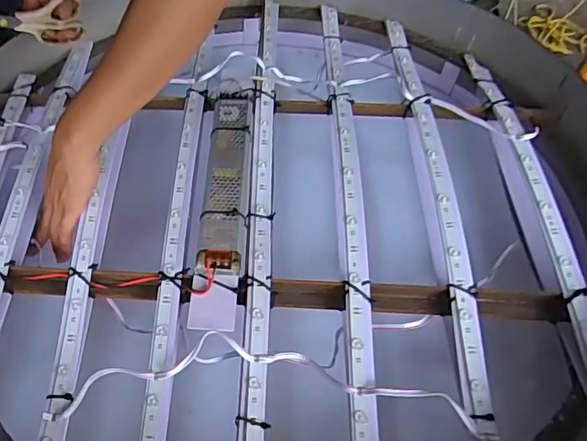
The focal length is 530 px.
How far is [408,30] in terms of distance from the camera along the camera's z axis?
0.98 m

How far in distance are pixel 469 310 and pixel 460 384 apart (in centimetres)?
8.3

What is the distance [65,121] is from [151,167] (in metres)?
0.27

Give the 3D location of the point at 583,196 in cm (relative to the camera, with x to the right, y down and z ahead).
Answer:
(38.9, -2.8, 80.9)

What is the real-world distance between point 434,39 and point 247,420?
744 millimetres

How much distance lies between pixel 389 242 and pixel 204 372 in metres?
0.34

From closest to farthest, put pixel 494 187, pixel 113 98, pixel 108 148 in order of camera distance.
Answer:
1. pixel 113 98
2. pixel 108 148
3. pixel 494 187

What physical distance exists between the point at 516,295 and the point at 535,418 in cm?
16.0

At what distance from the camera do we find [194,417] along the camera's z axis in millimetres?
595

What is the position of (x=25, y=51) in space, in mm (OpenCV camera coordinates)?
(-423, -267, 809)

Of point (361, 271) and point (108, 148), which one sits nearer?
point (361, 271)

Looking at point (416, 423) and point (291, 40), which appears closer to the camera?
point (416, 423)

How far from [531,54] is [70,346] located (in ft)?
2.56

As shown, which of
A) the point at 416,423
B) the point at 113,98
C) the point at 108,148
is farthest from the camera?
the point at 108,148

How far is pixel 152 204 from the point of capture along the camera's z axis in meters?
0.85

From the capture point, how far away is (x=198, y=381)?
618 mm

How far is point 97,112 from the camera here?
22.77 inches

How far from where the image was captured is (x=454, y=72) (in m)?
1.00

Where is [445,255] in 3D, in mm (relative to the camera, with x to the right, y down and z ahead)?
(173, 43, 658)

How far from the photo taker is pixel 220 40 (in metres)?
1.06

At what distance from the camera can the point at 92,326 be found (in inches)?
23.98

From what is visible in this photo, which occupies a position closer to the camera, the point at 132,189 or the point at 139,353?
the point at 139,353

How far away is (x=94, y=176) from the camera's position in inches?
24.27
